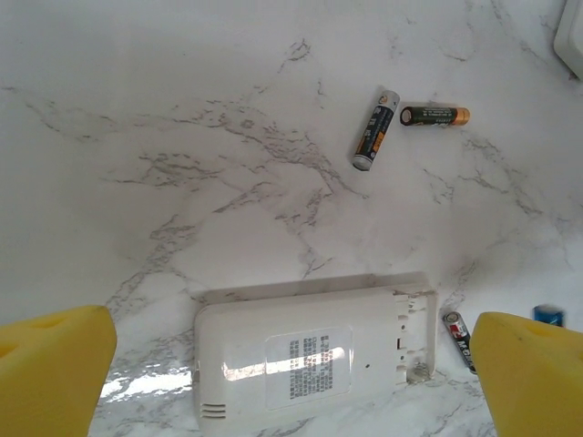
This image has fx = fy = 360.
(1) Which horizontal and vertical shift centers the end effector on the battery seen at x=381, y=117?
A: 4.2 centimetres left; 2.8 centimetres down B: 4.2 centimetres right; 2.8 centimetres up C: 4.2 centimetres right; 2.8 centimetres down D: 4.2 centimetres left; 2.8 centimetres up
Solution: B: 4.2 centimetres right; 2.8 centimetres up
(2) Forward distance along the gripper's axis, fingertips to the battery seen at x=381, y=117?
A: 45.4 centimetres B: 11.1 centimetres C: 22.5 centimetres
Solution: B: 11.1 centimetres
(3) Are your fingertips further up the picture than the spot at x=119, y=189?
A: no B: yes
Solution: A: no
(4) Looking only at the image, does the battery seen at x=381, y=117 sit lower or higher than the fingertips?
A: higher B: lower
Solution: A: higher
